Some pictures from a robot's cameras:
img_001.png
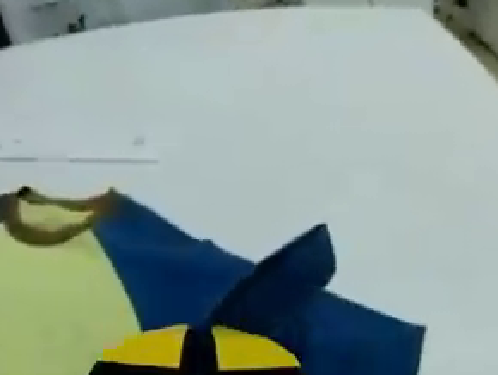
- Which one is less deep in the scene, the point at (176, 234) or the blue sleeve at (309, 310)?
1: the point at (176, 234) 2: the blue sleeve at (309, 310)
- 2
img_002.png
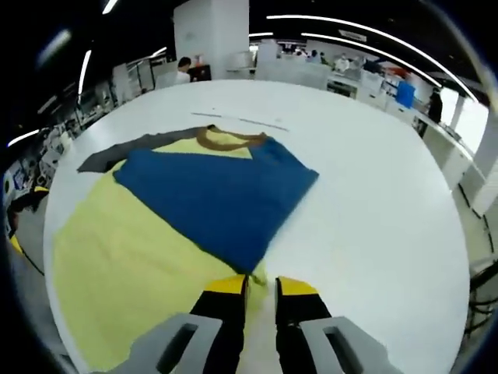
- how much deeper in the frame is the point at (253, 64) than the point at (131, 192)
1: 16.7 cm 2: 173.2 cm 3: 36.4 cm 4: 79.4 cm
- 2
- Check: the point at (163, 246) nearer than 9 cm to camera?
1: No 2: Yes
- 1
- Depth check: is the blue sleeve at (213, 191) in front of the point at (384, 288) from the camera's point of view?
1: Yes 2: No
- 2
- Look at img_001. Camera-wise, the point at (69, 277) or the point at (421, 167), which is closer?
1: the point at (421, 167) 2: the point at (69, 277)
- 2
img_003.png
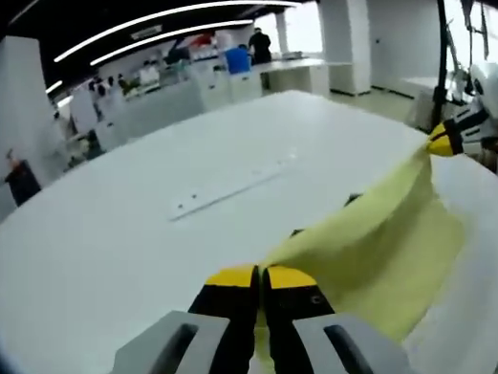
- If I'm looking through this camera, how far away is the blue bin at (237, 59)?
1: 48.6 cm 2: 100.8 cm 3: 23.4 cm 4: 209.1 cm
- 4
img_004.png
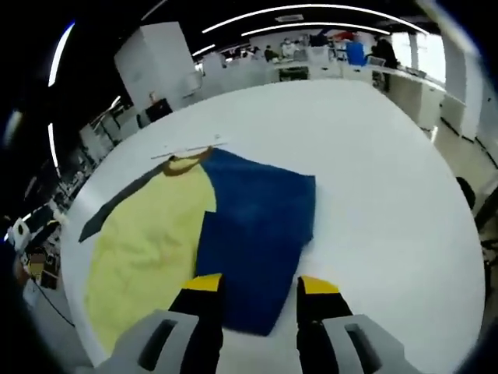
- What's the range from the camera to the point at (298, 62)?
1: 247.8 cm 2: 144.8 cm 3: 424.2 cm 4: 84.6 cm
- 2
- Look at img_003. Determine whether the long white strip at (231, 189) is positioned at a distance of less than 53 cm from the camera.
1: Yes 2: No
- 1
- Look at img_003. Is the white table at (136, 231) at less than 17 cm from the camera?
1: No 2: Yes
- 1
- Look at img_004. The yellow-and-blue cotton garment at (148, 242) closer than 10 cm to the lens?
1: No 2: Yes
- 1
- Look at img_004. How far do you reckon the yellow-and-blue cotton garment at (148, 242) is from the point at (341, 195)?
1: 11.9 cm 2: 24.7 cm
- 2
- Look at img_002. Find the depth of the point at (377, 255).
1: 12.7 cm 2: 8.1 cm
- 1
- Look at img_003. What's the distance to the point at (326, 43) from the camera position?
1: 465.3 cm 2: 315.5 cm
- 2
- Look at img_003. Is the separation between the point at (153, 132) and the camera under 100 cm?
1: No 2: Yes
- 2
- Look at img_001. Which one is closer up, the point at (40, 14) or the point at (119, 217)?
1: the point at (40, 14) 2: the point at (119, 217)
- 2
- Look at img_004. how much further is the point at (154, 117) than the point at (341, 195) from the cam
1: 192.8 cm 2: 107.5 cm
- 1
